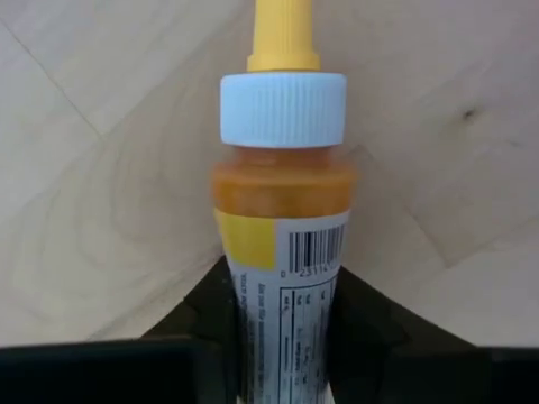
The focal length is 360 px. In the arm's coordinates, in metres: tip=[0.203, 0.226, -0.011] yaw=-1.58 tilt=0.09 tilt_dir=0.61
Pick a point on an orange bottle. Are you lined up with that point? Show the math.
Orange bottle: at (282, 225)
Where the gripper would land: (277, 269)
Gap right in the picture ≈ 0.000 m
Gap up in the picture ≈ 0.027 m
Picture right, in the arm's axes = (cos(yaw), sin(yaw)) = (cos(-1.58), sin(-1.58)) = (-0.009, -1.000)
Picture up, in the arm's axes = (-sin(yaw), cos(yaw)) = (1.000, -0.009)
Move = gap right · picture right + gap up · picture up = 0.000 · (-0.009, -1.000) + 0.027 · (1.000, -0.009) = (0.027, 0.000) m
New position = tip + move = (0.203, 0.226) + (0.027, 0.000) = (0.230, 0.226) m
Distance to move = √(0.027² + 0.000²) = 0.027 m
Lined up (within 0.02 m)? 0.027 ≥ 0.02, so no
